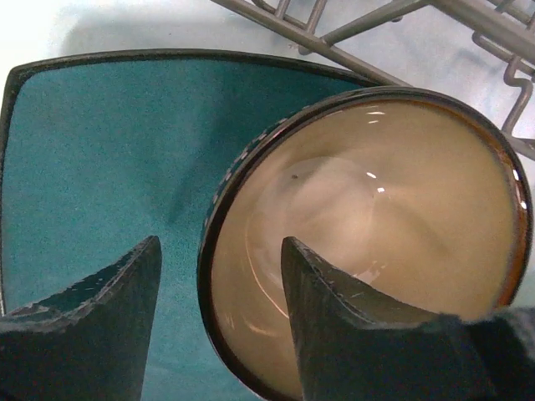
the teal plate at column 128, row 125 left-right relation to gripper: Left
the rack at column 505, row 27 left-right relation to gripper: Right
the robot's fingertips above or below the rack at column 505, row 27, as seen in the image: Below
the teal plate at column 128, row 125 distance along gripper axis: 0.032 metres
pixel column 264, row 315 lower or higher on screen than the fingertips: Lower
